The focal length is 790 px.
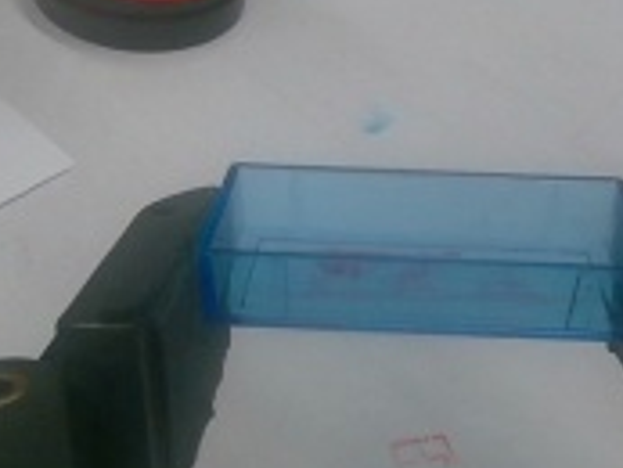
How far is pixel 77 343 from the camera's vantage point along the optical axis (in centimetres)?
6.3

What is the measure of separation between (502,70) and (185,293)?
220 mm

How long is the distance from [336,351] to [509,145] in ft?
0.322

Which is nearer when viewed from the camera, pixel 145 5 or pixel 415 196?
pixel 415 196

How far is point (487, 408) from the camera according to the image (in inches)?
7.00

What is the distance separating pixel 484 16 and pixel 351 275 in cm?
23.7

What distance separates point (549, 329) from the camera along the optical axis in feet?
0.248

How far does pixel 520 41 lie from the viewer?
0.281 metres

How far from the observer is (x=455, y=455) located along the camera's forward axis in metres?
0.169

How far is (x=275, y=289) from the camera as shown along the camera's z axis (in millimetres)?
76

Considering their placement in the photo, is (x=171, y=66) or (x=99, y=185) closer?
(x=99, y=185)

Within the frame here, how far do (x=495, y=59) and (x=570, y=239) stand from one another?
19.5 centimetres

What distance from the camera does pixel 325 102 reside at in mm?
242

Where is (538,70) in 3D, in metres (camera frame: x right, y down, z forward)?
(0.080, -0.058, 0.270)

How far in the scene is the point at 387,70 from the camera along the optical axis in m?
0.257

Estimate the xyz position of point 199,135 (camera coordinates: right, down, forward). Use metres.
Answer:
(-0.031, -0.028, 0.223)

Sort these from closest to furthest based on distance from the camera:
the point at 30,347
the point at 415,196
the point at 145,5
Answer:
the point at 415,196
the point at 30,347
the point at 145,5
